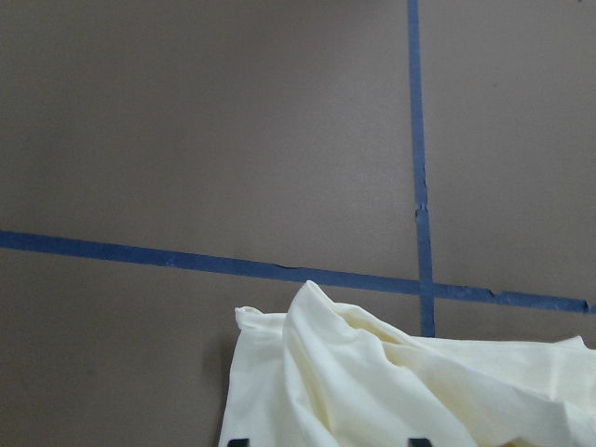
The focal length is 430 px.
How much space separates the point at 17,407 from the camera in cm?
21.7

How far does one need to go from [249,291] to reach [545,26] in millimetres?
384

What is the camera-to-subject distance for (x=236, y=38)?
32.9 centimetres

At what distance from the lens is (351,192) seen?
30.2 cm

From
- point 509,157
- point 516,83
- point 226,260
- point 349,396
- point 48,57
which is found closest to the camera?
point 349,396

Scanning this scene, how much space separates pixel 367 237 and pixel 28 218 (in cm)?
20.8

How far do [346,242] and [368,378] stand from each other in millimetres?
89

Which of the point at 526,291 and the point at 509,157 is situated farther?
the point at 509,157

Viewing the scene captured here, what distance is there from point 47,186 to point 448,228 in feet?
0.864

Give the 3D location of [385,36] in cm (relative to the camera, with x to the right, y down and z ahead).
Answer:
(7.3, -15.9, 36.3)

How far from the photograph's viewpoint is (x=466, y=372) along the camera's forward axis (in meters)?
0.241

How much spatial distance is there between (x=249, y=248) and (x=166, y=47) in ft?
0.531

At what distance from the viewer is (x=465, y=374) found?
9.47 inches

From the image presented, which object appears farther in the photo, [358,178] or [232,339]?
[358,178]

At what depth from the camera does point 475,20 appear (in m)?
0.396

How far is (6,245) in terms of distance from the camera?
0.798 ft

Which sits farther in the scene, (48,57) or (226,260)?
(48,57)

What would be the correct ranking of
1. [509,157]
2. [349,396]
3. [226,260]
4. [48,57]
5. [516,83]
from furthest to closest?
[516,83] > [509,157] > [48,57] > [226,260] > [349,396]

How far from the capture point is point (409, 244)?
0.972 ft

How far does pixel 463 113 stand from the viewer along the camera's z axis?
1.153ft

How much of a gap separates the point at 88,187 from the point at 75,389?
4.59 inches

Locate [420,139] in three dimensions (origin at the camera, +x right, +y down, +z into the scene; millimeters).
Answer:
(93, -67, 332)

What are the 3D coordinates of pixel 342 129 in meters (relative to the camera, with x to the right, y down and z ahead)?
(0.032, -0.071, 0.319)
